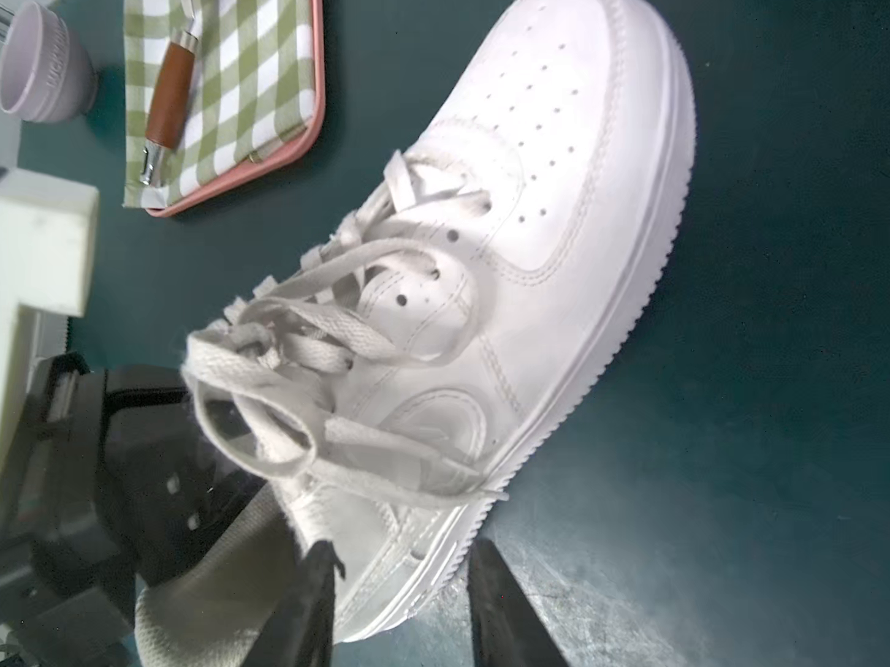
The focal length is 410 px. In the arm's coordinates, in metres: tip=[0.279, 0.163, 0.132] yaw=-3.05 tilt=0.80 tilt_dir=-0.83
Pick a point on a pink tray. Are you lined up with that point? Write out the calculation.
Pink tray: at (301, 144)
Where the gripper would land, going straight down: (494, 499)
Gap right in the picture: about -0.135 m
Gap up in the picture: about 0.195 m
Picture right, in the arm's axes = (cos(yaw), sin(yaw)) = (cos(-3.05), sin(-3.05)) = (-0.996, -0.091)
Picture up, in the arm's axes = (-sin(yaw), cos(yaw)) = (0.091, -0.996)
Move = gap right * picture right + gap up * picture up = -0.135 * (-0.996, -0.091) + 0.195 * (0.091, -0.996) = (0.152, -0.182) m
Goal = tip + move = (0.279, 0.163) + (0.152, -0.182) = (0.431, -0.019) m
Length of the move = sqrt(0.152^2 + (-0.182)^2) = 0.237 m
Lined up (within 0.02 m)? 0.237 >= 0.02, so no
